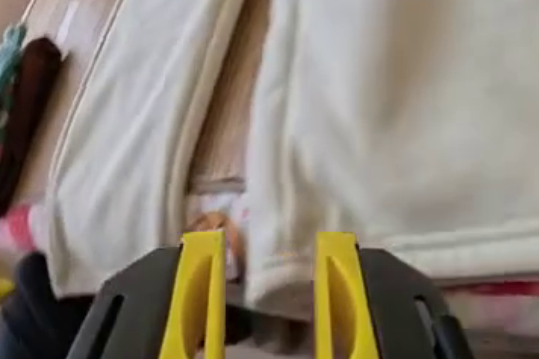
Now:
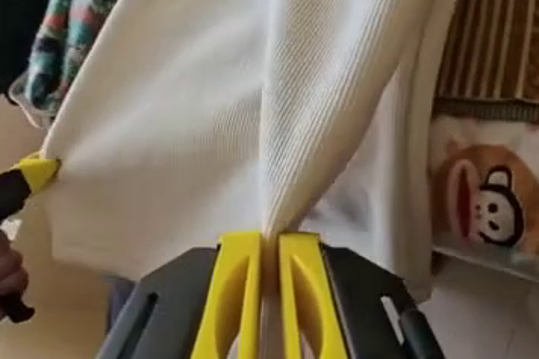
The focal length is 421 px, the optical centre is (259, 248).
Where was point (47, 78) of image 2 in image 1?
out of view
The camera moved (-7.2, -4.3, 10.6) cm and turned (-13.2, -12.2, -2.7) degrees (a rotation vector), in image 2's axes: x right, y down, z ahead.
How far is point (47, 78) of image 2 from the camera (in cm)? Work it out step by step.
In image 1: out of view, so can't triangulate
Estimated depth: about 50.7 cm
